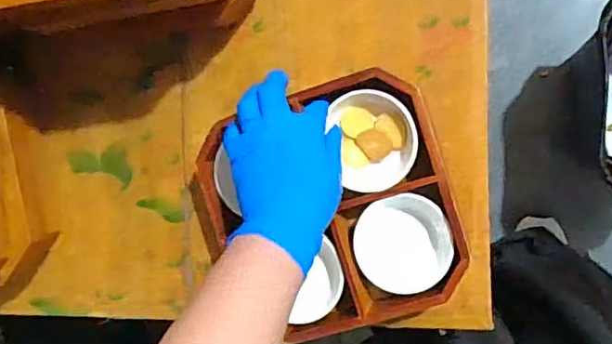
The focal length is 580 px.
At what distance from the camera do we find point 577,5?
1118 millimetres

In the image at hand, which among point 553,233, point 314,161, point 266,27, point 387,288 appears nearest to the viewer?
point 314,161

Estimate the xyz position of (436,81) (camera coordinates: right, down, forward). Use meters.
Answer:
(0.119, -0.083, 0.521)

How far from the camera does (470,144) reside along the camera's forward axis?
1.696 feet

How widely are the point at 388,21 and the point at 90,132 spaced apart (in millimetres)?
320

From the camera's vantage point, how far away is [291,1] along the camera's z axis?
21.56 inches

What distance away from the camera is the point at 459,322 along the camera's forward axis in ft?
1.725

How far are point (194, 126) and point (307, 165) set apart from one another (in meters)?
0.182

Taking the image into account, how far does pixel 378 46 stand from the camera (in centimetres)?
53.3

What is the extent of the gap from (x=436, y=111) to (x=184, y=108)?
245 millimetres

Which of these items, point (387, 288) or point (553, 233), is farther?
point (553, 233)

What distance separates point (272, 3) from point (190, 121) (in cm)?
13.8

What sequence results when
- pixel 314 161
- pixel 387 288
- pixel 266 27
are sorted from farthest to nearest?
pixel 266 27, pixel 387 288, pixel 314 161

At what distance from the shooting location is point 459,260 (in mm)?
472

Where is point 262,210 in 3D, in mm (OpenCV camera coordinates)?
(-31, 28, 427)

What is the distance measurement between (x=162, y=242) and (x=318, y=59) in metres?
0.239

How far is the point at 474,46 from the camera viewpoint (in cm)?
51.2

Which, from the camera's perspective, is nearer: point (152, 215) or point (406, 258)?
point (406, 258)

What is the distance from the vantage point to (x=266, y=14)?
0.556 meters

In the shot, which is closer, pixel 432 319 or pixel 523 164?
pixel 432 319

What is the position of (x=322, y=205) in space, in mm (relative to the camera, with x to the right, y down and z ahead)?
(13, 25, 433)

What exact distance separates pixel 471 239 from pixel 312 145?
18.1 cm

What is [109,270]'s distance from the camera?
62.3 cm
